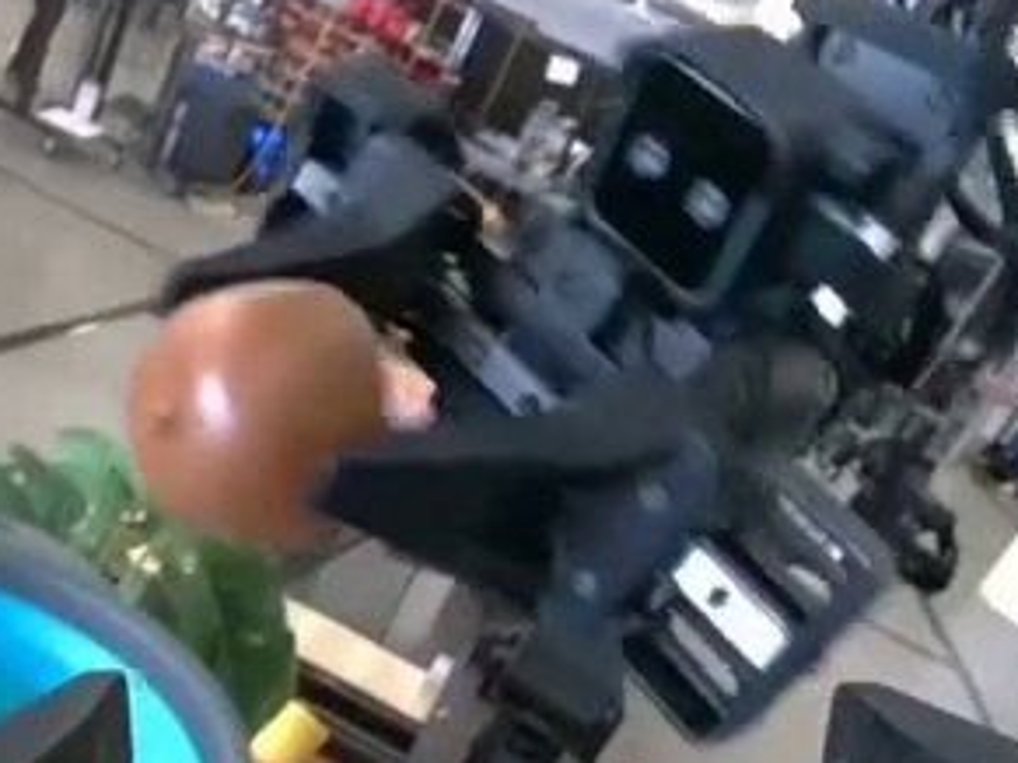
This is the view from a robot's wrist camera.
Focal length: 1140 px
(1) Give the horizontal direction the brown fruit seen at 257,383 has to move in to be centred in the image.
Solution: right
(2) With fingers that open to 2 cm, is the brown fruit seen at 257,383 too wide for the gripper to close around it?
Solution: yes
